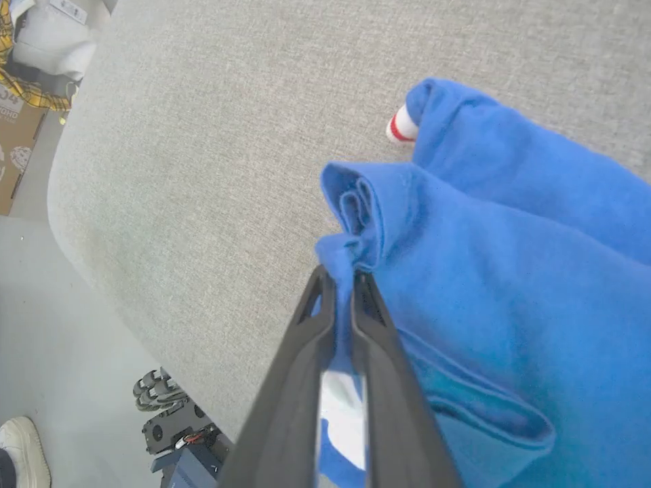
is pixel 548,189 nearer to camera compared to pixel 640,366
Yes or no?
No
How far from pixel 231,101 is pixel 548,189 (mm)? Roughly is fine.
Roughly 218mm
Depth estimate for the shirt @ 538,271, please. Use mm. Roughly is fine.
Roughly 122mm
